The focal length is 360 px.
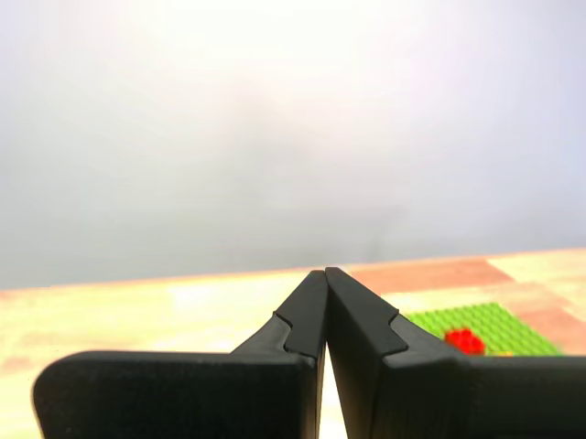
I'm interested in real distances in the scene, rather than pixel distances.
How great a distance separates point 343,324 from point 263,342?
0.025 metres

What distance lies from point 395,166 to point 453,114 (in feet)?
0.794

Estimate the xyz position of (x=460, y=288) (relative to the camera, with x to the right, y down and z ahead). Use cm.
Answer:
(26.5, 10.9, 56.1)

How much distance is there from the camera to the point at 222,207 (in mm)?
1019

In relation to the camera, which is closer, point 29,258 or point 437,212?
point 29,258

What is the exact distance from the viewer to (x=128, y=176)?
91.5 centimetres

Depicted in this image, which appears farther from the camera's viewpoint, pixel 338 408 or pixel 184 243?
pixel 184 243

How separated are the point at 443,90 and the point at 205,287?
0.947 m

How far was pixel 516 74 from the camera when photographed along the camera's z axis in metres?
1.115

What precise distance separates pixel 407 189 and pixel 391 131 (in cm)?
20.8

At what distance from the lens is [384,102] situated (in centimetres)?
104.2

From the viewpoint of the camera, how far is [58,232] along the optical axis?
0.916m

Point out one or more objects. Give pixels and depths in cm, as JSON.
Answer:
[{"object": "baseplate", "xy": [485, 327], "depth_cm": 46.0}, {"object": "red brick", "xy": [464, 342], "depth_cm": 39.8}]

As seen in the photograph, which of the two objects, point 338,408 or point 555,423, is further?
point 338,408

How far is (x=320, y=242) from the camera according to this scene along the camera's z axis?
3.808ft

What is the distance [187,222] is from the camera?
1004 millimetres

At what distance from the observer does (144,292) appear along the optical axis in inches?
18.95

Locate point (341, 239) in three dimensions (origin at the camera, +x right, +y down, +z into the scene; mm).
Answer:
(166, 67, 1181)
